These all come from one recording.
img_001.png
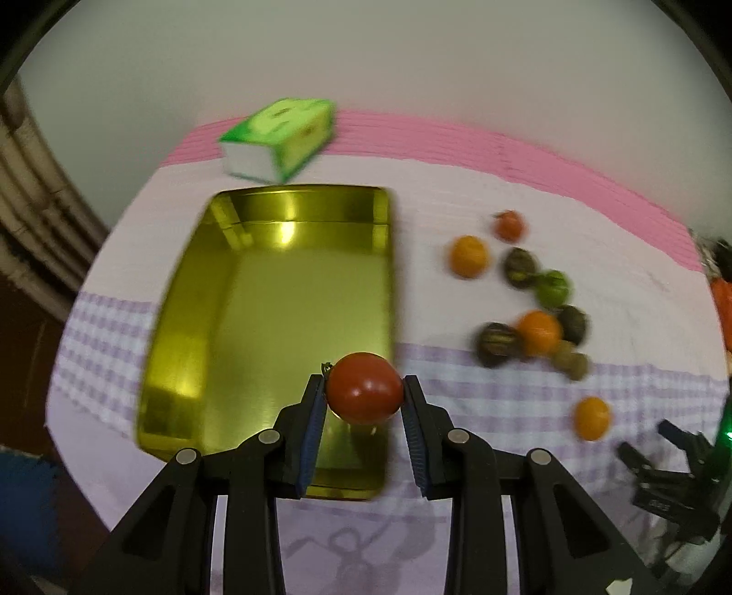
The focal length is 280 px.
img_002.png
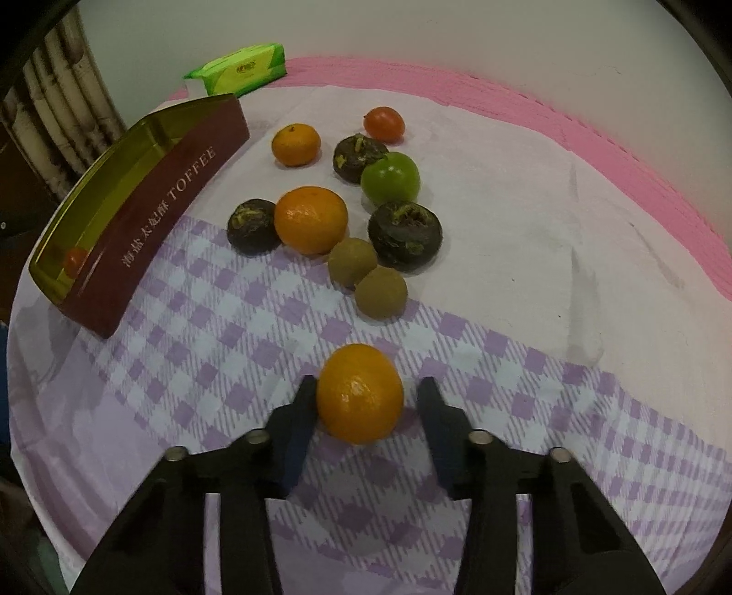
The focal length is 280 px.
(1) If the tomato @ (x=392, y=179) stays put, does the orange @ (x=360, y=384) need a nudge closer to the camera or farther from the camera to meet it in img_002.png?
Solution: Farther.
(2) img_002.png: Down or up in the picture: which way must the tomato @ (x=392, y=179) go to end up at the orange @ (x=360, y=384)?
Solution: Down.
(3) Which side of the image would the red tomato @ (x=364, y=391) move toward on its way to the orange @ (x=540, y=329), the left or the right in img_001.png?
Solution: Right.
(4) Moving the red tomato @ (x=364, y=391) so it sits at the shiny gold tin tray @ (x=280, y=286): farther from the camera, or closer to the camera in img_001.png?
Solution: Farther.
